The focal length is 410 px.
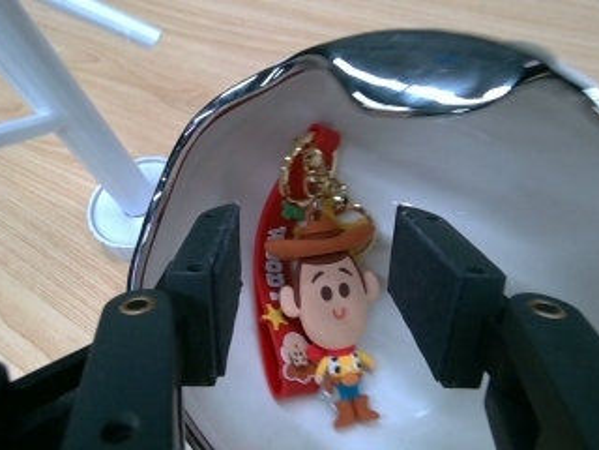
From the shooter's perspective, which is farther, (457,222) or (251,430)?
(457,222)

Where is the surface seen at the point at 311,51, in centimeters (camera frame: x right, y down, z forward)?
(0.3, -4.2, 9.9)

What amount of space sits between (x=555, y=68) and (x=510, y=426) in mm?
72

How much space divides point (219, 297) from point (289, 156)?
0.258ft

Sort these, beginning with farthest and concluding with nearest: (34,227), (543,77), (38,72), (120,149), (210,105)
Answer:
1. (34,227)
2. (120,149)
3. (38,72)
4. (210,105)
5. (543,77)

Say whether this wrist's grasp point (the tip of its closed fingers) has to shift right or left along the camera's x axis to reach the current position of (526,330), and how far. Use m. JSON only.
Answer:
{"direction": "right", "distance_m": 0.032}

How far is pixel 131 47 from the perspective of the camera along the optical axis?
1.000ft

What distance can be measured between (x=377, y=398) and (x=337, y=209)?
70 millimetres

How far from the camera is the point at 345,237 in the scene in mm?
143

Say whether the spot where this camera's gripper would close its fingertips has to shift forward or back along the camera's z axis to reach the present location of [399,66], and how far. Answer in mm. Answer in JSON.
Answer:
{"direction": "back", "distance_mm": 23}

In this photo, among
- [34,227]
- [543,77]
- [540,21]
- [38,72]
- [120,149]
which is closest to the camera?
[543,77]

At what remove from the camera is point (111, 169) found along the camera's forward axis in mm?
181

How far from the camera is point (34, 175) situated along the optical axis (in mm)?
253

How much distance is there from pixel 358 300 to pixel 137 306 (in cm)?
8.7

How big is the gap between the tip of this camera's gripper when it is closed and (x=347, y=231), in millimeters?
34

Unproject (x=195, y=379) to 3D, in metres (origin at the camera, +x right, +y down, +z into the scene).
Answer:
(-0.020, 0.030, 0.079)

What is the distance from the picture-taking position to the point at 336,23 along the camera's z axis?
0.284 metres

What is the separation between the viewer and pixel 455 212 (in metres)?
0.156

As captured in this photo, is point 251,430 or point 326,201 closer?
point 251,430

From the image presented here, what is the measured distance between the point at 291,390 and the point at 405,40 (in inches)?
4.50

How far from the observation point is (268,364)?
0.477 ft

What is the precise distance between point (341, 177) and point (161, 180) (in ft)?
0.244

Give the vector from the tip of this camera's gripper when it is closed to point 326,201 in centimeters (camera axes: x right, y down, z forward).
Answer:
(0.6, -1.8, 4.4)

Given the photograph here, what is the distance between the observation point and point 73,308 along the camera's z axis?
0.203 m

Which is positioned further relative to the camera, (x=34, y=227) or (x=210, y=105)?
(x=34, y=227)

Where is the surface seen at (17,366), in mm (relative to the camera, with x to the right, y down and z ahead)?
(-138, 69, 192)

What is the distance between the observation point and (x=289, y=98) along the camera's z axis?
0.122 m
